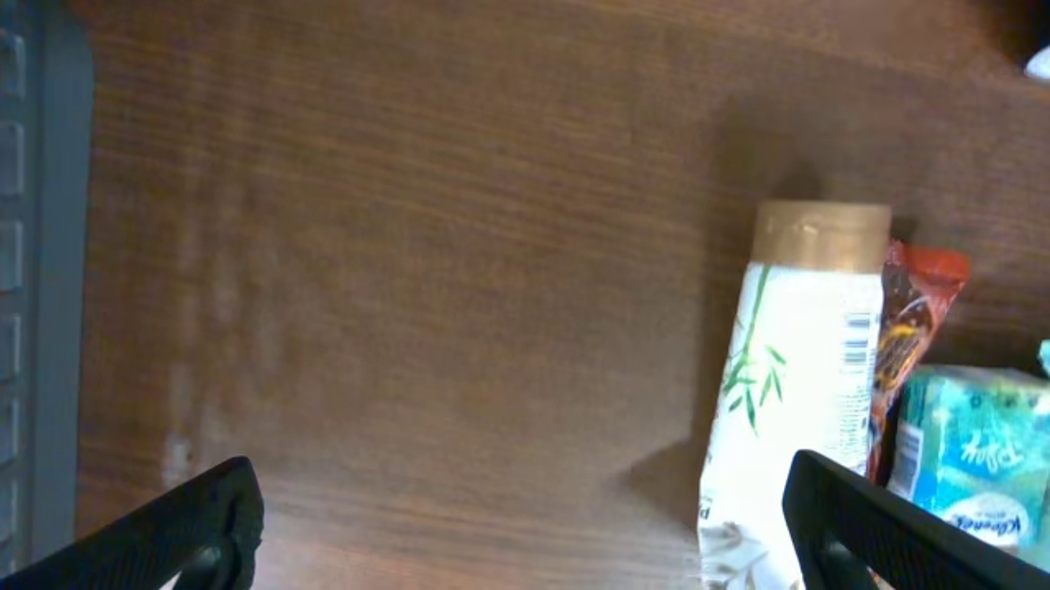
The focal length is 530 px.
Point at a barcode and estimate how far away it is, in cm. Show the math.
Position in the image: (853, 348)
Endpoints: (857, 373), (860, 314)
Size in the image = √((860 - 857)² + (373 - 314)²) = 59 px
Actual size ≈ 2.2 cm
Distance = focal length × actual size / size in the image = 530 × 2.2 / 59 = 19.8 cm
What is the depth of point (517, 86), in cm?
23.9
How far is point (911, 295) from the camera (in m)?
0.23
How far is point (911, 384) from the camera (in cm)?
23.7
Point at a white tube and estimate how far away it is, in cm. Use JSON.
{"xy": [788, 385], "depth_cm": 20.6}
